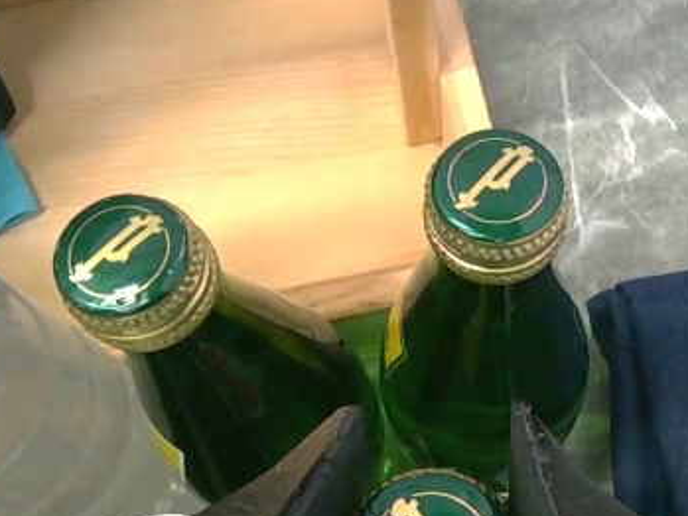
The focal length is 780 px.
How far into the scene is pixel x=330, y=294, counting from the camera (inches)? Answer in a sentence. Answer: It's roughly 11.1 inches from the lens.
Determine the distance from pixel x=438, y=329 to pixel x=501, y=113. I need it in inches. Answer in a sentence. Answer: My estimate is 8.3 inches.
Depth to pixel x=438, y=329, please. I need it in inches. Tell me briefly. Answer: 7.4 inches from the camera.
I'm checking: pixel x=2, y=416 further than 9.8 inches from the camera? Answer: no
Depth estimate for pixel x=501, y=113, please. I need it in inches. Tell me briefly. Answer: 14.7 inches or so.
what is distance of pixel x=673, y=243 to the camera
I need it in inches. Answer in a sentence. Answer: Pixel x=673, y=243 sits about 13.1 inches away.
